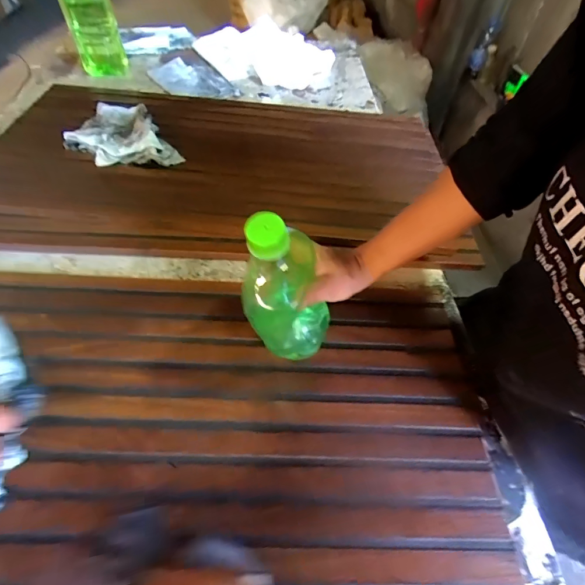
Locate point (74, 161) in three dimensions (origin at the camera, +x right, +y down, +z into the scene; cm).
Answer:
(-36.4, -22.0, 57.7)

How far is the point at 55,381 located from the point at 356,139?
2.044 ft

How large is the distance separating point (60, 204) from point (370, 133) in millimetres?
563

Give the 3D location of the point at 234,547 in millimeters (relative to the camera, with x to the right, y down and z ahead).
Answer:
(-49, 218, 304)

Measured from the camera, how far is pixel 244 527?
31.4 cm

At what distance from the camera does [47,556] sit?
11.52 inches

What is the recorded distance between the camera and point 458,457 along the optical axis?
358 millimetres

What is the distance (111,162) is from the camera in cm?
57.2

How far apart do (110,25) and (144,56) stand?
119mm

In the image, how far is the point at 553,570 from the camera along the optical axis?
0.324 metres

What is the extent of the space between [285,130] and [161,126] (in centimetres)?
23.1

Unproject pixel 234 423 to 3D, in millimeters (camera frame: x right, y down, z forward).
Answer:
(-60, 135, 365)

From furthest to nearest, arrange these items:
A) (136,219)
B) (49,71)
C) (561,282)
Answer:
(49,71), (136,219), (561,282)

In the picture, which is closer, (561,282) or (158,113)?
(561,282)

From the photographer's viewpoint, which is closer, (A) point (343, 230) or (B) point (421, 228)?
(B) point (421, 228)

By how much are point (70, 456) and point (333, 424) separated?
10.19 inches

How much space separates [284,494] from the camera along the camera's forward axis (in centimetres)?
33.1

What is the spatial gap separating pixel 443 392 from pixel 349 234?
0.809 ft

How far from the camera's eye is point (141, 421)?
363 mm

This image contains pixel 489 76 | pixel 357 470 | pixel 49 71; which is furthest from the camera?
pixel 489 76

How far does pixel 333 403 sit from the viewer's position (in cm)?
38.3

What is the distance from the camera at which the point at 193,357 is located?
402 mm
